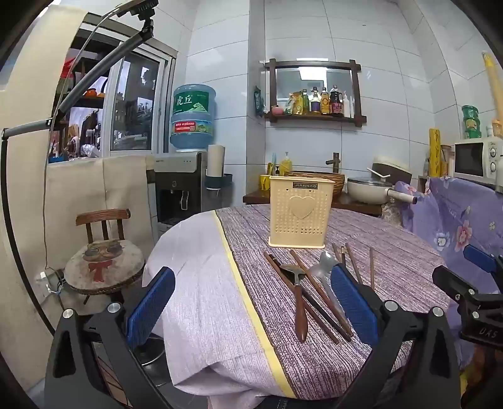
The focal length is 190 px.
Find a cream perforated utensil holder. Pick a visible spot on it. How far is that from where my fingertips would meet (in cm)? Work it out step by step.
Where the fingertips would meet: at (251, 261), depth ~ 13.1 cm
Cream perforated utensil holder: at (301, 202), depth ~ 39.8 cm
Forward = object depth - fingertip depth = 39.8 - 13.1 = 26.7 cm
Right of the fingertips ~ 10.4 cm
Down from the fingertips ~ -5.3 cm
Distance = sqrt(forward**2 + right**2 + down**2) = sqrt(26.7**2 + 10.4**2 + (-5.3)**2) = 29.1 cm
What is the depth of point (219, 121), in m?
1.118
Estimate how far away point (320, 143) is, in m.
1.319
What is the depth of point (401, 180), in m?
0.955
